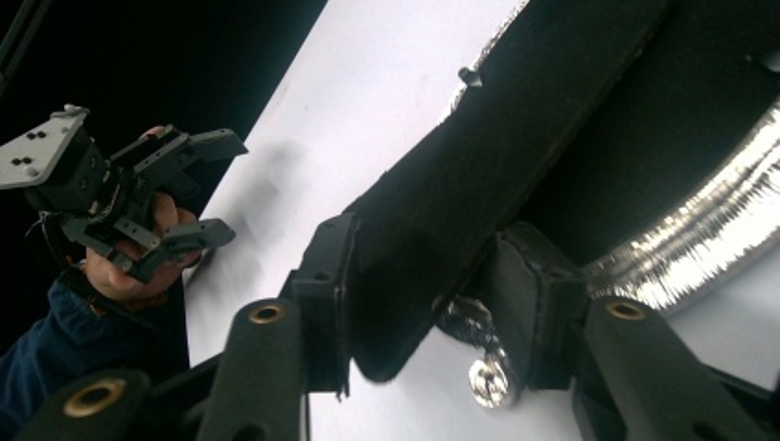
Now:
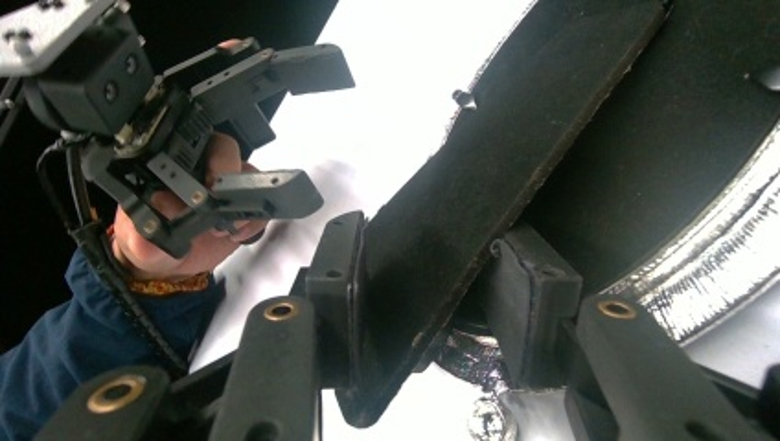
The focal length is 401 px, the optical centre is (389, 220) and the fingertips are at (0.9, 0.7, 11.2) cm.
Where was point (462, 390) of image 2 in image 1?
[465, 352]
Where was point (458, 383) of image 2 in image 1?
[462, 345]
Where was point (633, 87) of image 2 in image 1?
[642, 68]
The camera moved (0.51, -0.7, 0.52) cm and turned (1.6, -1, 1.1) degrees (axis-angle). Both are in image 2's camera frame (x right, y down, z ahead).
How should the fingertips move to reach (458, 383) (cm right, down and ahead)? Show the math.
Same point in image 1: (462, 345)
Lens distortion: small
With the camera's turn undone = (462, 345) rotated by (-1.6, 1, -1.1) degrees = (472, 356)
Disparity in y = 356 - 383 = -27 px
Pixels from centre = 356 - 220 = 136 px
Depth = (focal length · move down - pixels from centre · move ahead) / disparity = (401 · (-0.7) - 136 · 0.52) / (-27) = (-280.7 - 70.72) / (-27) = -351.42 / (-27) = 13.0 cm
Right of the camera = (x - centre x) · depth / focal length = (458 - 389) · 13.0 / 401 = 2.2 cm
Down from the camera = (y - centre y) · depth / focal length = (383 - 220) · 13.0 / 401 = 5.3 cm
Offset = (right, down, depth) - fingertips = (2.2, 5.3, 13.0) - (0.9, 0.7, 11.2) = (1.3, 4.6, 1.8) cm
If I closed now, would that point be between the fingertips? no
